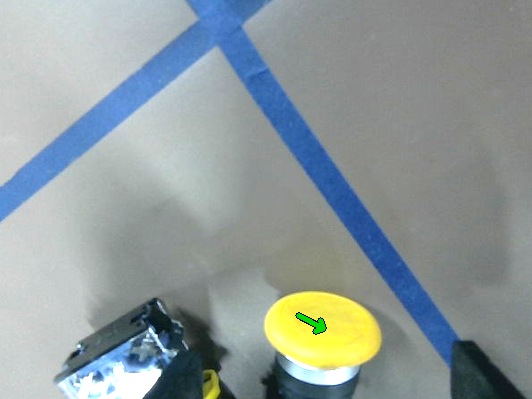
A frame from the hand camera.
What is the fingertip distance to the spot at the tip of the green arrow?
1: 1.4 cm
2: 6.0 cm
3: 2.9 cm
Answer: 3
